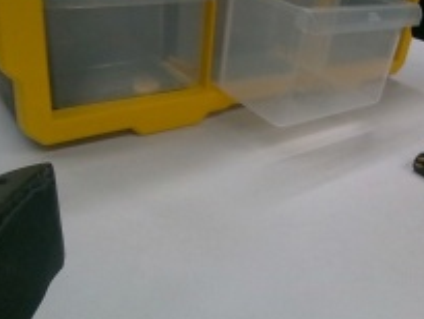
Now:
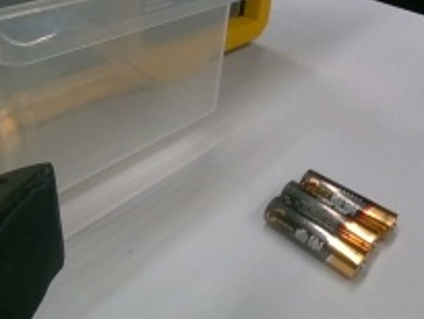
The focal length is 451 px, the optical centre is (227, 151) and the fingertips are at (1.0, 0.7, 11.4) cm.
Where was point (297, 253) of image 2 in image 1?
out of view
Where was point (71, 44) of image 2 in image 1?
[338, 29]
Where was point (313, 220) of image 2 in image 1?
out of view
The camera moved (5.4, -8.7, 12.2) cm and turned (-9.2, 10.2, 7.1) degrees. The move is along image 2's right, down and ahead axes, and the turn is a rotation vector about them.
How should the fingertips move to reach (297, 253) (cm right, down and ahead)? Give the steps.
Same point in image 1: out of view, so can't triangulate
Depth ≈ 20.3 cm
Right of the camera = (x - centre x) × depth / focal length = (297 - 227) × 20.3 / 451 = 3.2 cm
Down from the camera = (y - centre y) × depth / focal length = (253 - 151) × 20.3 / 451 = 4.6 cm
From the fingertips = (right, down, depth) - fingertips = (3.2, 4.6, 20.3) - (1.0, 0.7, 11.4) = (2.2, 3.9, 8.9) cm
Between the fingers? no
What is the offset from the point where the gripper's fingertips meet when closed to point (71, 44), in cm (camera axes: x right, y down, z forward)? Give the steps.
Same point in image 1: (338, 29)
Lens distortion: small
With the camera's turn undone = (338, 29) rotated by (9.2, -10.2, -7.1) degrees = (239, -57)
Shift in x = 239 - 71 = 168 px
Pixels from centre = 239 - 227 = 12 px
Depth = (focal length × move right - pixels from centre × move ahead) / shift = (451 × 5.4 - 12 × 12.2) / 168 = (2435.4 - 146.4) / 168 = 2289 / 168 = 13.6 cm
Right of the camera = (x - centre x) × depth / focal length = (71 - 227) × 13.6 / 451 = -4.7 cm
Down from the camera = (y - centre y) × depth / focal length = (44 - 151) × 13.6 / 451 = -3.2 cm
From the fingertips = (right, down, depth) - fingertips = (-4.7, -3.2, 13.6) - (1.0, 0.7, 11.4) = (-5.7, -3.9, 2.2) cm
Between the fingers? no
